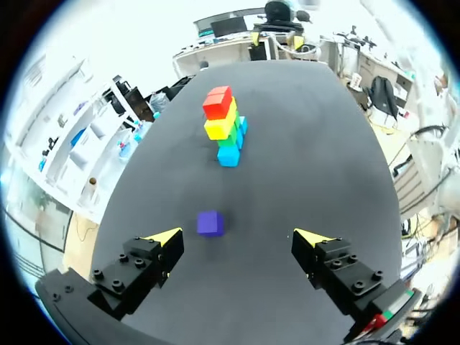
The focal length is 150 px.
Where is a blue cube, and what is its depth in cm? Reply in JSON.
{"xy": [228, 154], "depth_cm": 26.0}
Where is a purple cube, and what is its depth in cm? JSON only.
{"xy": [210, 223], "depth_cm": 20.0}
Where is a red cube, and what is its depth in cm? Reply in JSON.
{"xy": [216, 104], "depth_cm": 20.0}
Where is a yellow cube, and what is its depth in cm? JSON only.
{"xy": [218, 129], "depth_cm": 22.2}
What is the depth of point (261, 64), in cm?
57.4
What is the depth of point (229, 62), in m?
2.547
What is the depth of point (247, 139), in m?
0.312
